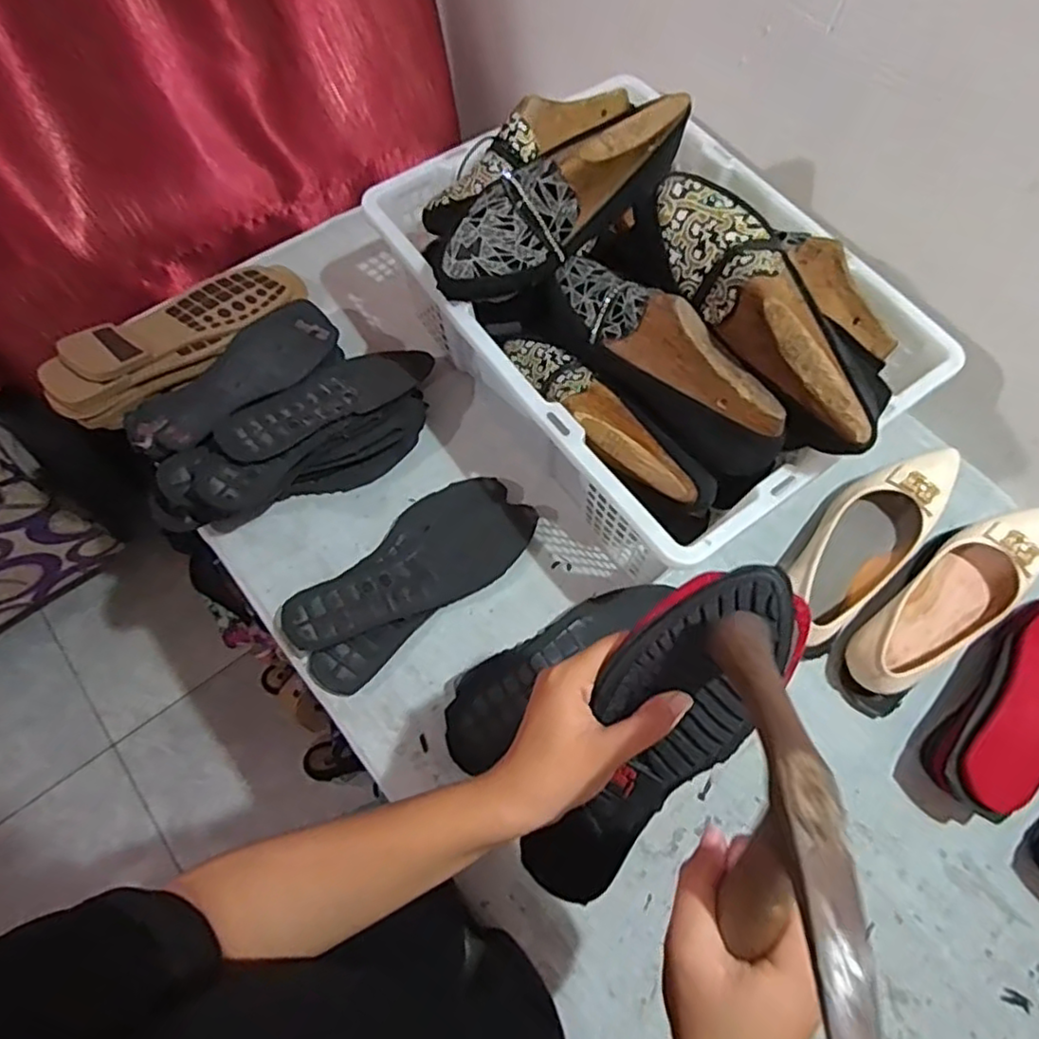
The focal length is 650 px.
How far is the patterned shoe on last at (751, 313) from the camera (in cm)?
48.4
